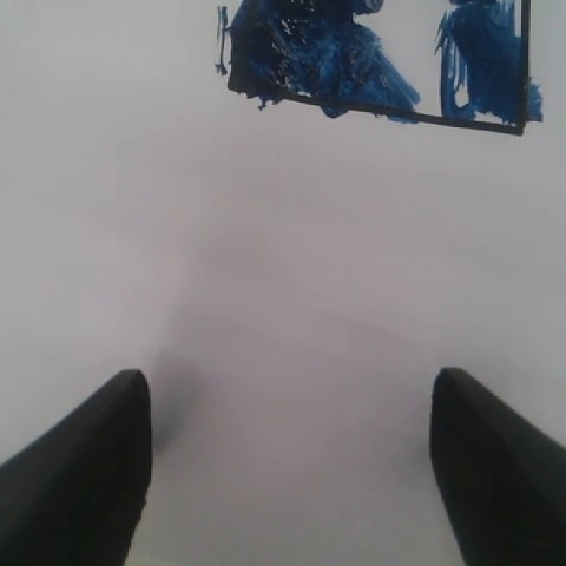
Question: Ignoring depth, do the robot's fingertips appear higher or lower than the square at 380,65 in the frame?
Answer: lower

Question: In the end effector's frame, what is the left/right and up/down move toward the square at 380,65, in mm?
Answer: right by 25 millimetres, up by 65 millimetres

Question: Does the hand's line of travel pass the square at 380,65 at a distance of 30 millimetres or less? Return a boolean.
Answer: false

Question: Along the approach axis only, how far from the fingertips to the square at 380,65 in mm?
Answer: around 68 millimetres

